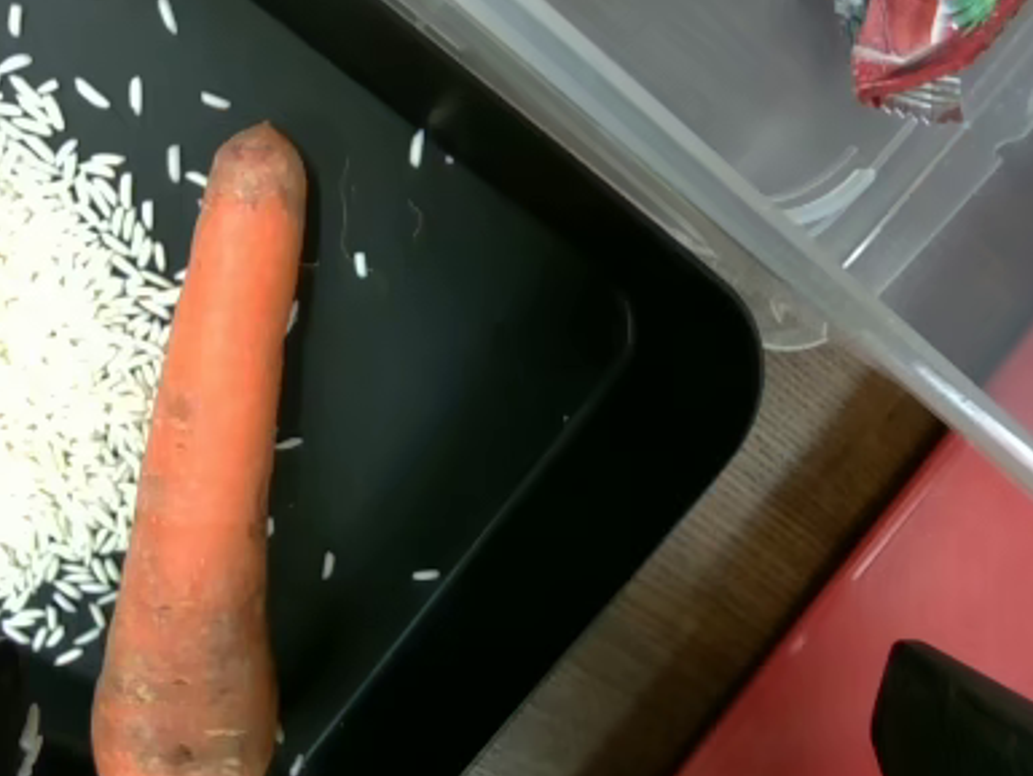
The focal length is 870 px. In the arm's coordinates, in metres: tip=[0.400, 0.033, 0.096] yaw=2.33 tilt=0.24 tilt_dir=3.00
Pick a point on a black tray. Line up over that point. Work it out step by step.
Black tray: at (527, 377)
Spot straight below the gripper: (369, 388)
Gap right in the picture ~ 0.036 m
Gap up in the picture ~ 0.002 m
Picture right, in the arm's axes = (cos(yaw), sin(yaw)) = (cos(2.33), sin(2.33)) = (-0.688, 0.725)
Picture up, in the arm's axes = (-sin(yaw), cos(yaw)) = (-0.725, -0.688)
Move = gap right * picture right + gap up * picture up = 0.036 * (-0.688, 0.725) + 0.002 * (-0.725, -0.688) = (-0.026, 0.025) m
Target = tip + move = (0.400, 0.033) + (-0.026, 0.025) = (0.374, 0.058) m
Distance to move = sqrt((-0.026)**2 + 0.025**2) = 0.036 m
Lined up already (within 0.02 m)? 0.036 >= 0.02, so no
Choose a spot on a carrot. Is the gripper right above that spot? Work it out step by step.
Carrot: at (186, 702)
Spot straight below the gripper: (369, 388)
Gap right in the picture ~ -0.040 m
Gap up in the picture ~ -0.052 m
Picture right, in the arm's axes = (cos(yaw), sin(yaw)) = (cos(2.33), sin(2.33)) = (-0.688, 0.725)
Picture up, in the arm's axes = (-sin(yaw), cos(yaw)) = (-0.725, -0.688)
Move = gap right * picture right + gap up * picture up = -0.040 * (-0.688, 0.725) + (-0.052) * (-0.725, -0.688) = (0.065, 0.007) m
Target = tip + move = (0.400, 0.033) + (0.065, 0.007) = (0.465, 0.040) m
Distance to move = sqrt(0.065**2 + 0.007**2) = 0.065 m
Lined up (within 0.02 m)? 0.065 >= 0.02, so no
